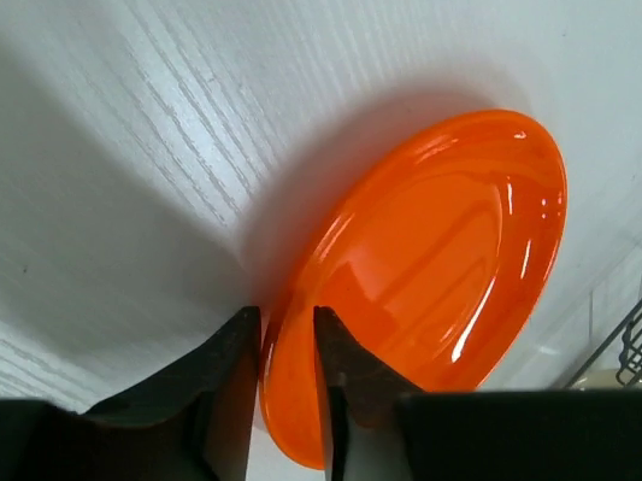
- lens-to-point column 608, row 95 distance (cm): 21.8
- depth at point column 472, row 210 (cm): 18.3
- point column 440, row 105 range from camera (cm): 15.6
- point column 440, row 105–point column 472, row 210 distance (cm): 4.6
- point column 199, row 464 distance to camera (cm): 6.3
